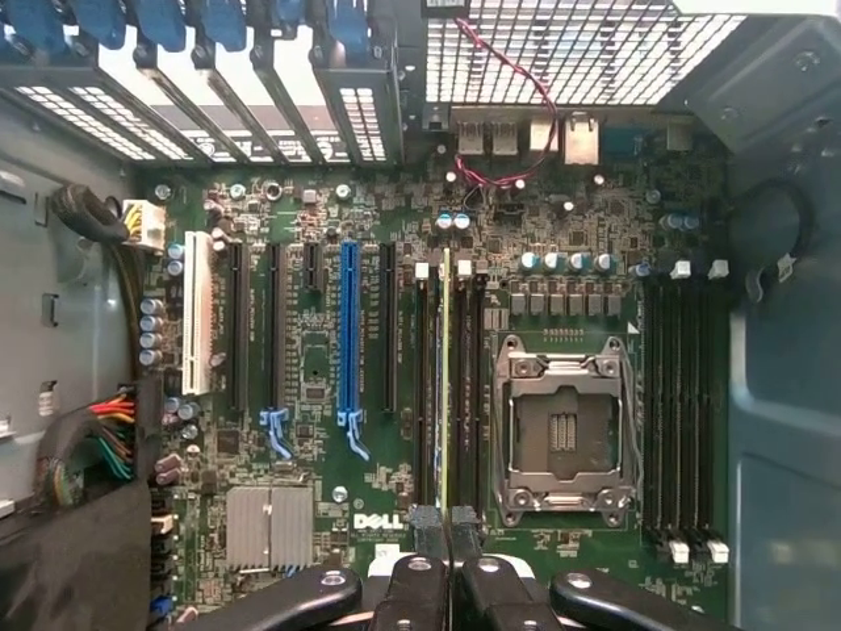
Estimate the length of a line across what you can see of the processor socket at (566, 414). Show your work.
Physical size ~ 8.4 cm
Opposite edges: (565, 510), (567, 353)
Size in the image = sqrt((567 - 565)**2 + (510 - 353)**2) = 157 px
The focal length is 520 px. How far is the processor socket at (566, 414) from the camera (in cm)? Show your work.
Depth = focal length * physical size / size in the image = 520 * 8.4 / 157 = 27.8 cm
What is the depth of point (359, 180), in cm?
28.6
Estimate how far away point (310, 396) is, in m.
0.28
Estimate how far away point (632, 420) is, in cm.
27.6
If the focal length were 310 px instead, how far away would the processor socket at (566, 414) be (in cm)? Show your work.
Depth = focal length * physical size / size in the image = 310 * 8.4 / 157 = 16.6 cm
